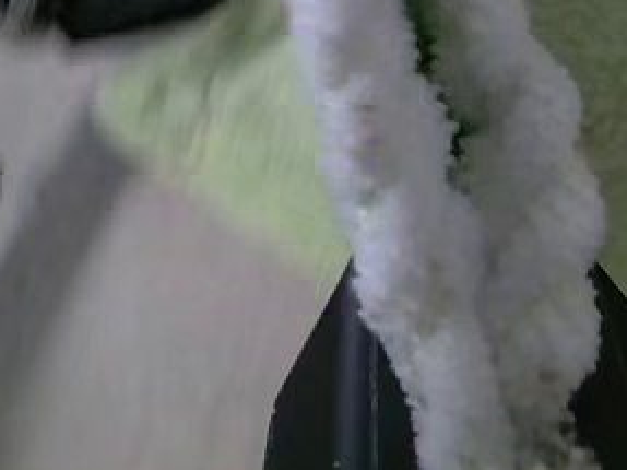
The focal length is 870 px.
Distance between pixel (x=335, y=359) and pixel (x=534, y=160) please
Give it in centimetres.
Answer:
2.1 centimetres.
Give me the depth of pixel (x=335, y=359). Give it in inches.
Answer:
2.5 inches.
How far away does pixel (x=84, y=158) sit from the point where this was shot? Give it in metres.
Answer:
0.398 metres.
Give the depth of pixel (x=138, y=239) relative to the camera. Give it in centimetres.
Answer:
34.6 centimetres.
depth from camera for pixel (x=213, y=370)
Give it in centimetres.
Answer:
29.0 centimetres.
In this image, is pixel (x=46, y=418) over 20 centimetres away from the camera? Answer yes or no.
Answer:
Yes.
